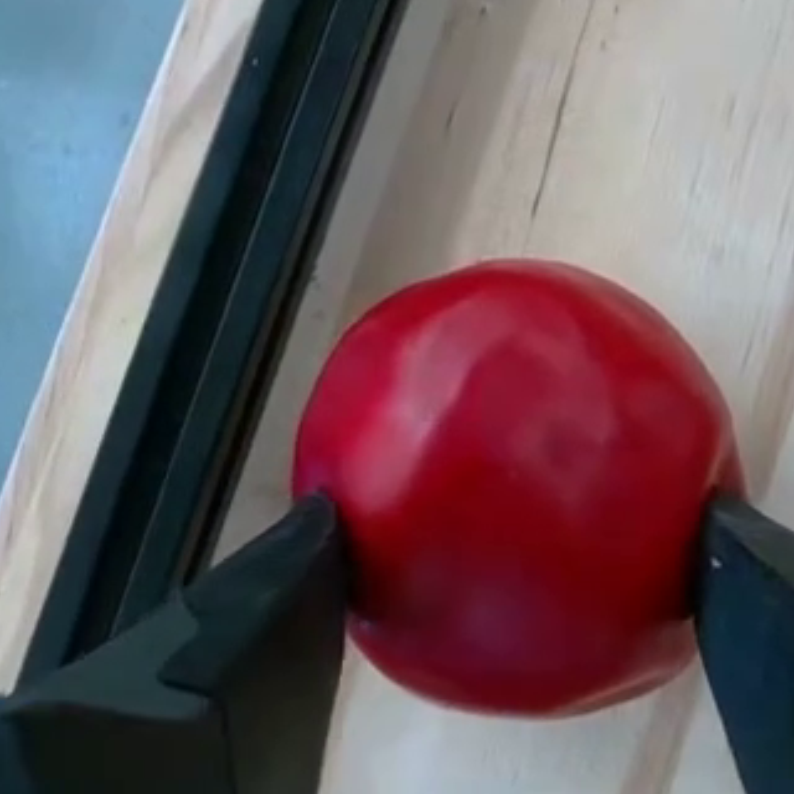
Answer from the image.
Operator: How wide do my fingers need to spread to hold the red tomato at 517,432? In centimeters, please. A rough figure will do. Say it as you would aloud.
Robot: Five centimetres.
